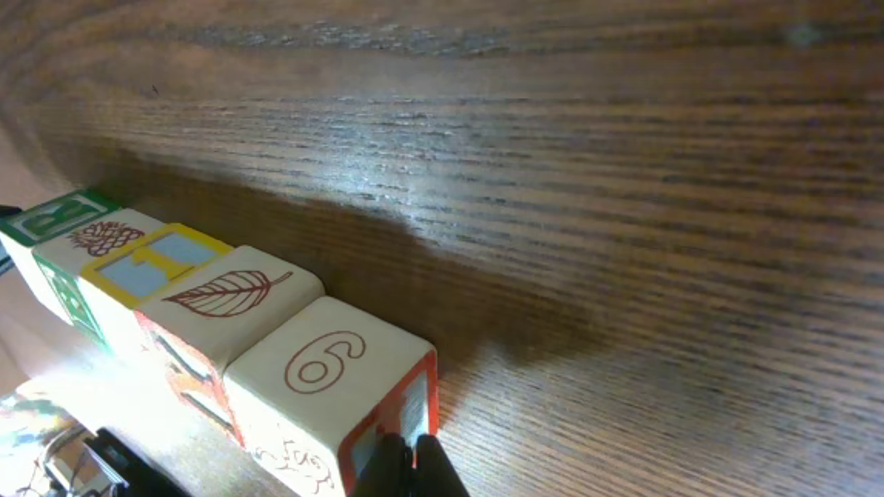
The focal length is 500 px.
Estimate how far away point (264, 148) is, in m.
0.10
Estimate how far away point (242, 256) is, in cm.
12.1
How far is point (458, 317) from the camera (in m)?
0.09
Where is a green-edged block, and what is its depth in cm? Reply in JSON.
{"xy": [57, 216], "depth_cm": 15.6}
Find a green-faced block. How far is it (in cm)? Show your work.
Pixel: (60, 279)
Endpoints: (50, 263), (97, 341)
Apparent size = sqrt((97 - 50)**2 + (341 - 263)**2) = 91 px
True size ~ 2.6 cm
Depth = focal length * true size / apparent size = 500 * 2.6 / 91 = 14.3 cm
